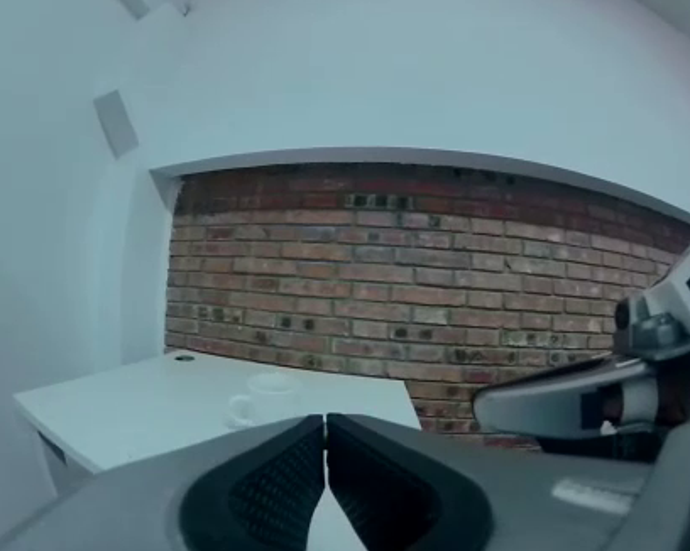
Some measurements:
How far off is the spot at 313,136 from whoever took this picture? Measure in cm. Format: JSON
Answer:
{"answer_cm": 67.5}
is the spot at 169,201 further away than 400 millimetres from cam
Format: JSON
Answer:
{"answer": true}
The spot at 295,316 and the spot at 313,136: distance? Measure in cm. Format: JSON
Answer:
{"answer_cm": 54.0}
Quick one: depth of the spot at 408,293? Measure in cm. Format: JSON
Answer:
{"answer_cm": 76.1}
